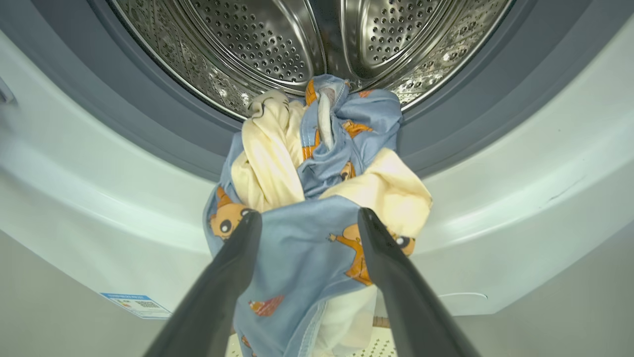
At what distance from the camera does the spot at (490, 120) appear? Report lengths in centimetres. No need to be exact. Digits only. 14
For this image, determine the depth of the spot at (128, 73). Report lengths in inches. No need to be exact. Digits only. 6
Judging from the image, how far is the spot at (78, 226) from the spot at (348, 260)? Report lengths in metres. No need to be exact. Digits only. 0.21
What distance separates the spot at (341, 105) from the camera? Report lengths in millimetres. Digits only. 185
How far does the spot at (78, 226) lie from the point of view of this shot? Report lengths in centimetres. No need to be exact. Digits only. 19
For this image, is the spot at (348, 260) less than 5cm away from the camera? No
